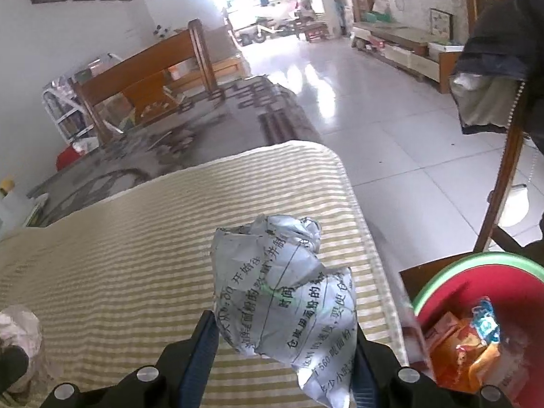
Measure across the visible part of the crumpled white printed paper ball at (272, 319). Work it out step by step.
True span ~ 5.0 cm
Edges: (216, 323), (357, 315)
Span in the image = sqrt((357 - 216)**2 + (323 - 315)**2) = 141 px
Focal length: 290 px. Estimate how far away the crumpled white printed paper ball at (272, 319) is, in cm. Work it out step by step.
Distance = focal length * true span / span in the image = 290 * 5.0 / 141 = 10.3 cm
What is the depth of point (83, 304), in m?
0.292
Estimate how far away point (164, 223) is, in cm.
34.3
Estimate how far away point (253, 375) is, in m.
0.198
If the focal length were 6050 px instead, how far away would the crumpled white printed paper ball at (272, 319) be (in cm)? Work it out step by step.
Distance = focal length * true span / span in the image = 6050 * 5.0 / 141 = 214.5 cm
